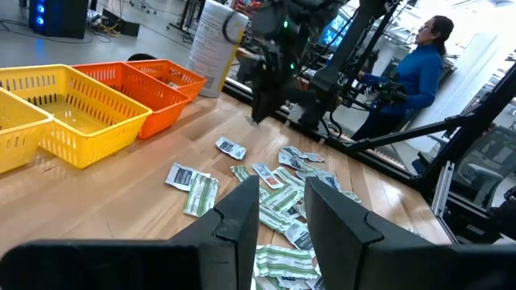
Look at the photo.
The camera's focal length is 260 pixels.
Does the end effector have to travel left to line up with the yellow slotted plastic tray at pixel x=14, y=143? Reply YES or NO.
YES
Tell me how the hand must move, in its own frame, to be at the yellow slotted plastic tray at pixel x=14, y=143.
left: 23.6 cm, then down: 2.2 cm, then forward: 12.8 cm
